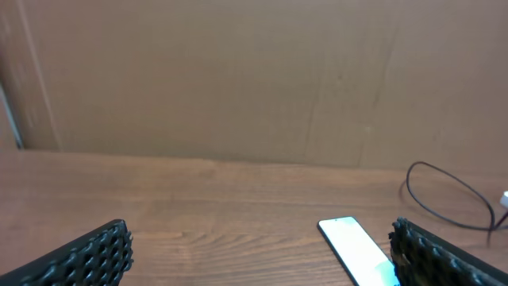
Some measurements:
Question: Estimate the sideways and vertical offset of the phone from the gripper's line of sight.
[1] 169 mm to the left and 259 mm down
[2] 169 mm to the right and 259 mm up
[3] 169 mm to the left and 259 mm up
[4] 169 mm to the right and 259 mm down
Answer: 4

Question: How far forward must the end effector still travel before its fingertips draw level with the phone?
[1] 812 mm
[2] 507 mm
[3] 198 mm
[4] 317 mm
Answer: 3

